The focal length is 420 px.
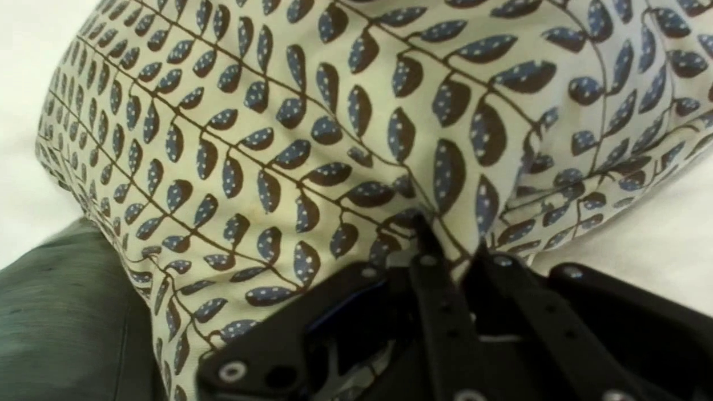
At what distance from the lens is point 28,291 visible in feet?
0.975

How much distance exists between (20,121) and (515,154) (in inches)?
17.31

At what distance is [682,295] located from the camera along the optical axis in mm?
211

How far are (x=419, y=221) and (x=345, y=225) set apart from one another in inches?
1.23

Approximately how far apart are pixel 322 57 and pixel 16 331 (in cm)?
26.0

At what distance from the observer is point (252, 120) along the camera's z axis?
0.647 feet

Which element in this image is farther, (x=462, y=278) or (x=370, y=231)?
(x=370, y=231)

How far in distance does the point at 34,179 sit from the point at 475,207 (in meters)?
0.434

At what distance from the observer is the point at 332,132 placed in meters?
0.173

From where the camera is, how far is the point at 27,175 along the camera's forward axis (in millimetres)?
400

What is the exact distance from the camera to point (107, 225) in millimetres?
272

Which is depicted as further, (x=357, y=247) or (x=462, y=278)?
(x=357, y=247)

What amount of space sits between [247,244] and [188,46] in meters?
0.120

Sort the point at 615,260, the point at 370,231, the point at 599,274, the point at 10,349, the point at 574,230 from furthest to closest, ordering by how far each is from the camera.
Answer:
the point at 10,349 → the point at 615,260 → the point at 574,230 → the point at 370,231 → the point at 599,274

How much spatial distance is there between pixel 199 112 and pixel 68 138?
0.533 ft

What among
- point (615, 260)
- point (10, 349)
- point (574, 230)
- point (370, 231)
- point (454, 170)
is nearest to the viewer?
point (454, 170)

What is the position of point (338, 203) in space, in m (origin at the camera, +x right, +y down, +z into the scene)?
(-0.007, 0.001, 0.172)

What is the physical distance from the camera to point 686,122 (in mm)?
199

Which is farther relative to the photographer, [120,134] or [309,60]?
[120,134]

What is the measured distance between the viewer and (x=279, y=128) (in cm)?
18.9

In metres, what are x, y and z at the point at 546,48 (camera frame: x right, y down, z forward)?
(0.066, -0.053, 0.144)

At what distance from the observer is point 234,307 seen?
17.7 centimetres

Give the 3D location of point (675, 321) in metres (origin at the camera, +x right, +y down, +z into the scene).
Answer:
(0.075, 0.029, 0.097)
